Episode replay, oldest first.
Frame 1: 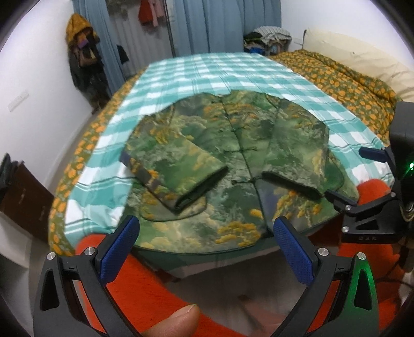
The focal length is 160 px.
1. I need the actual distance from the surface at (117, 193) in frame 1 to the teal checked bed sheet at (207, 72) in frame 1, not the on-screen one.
98.8 cm
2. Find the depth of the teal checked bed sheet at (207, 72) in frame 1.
96.6 cm
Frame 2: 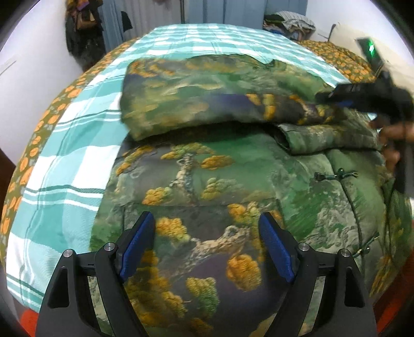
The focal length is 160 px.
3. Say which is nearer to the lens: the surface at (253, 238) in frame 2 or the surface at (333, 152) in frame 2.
the surface at (253, 238) in frame 2
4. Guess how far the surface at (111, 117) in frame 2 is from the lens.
24.4 cm
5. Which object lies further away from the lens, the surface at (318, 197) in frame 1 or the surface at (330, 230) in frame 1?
the surface at (330, 230) in frame 1
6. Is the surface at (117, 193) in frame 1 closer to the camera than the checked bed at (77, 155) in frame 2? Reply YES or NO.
NO
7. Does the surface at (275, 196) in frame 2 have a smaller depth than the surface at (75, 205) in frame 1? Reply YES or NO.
YES
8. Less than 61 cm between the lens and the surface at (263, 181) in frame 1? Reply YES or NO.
YES
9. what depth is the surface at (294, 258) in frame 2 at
6.4 cm
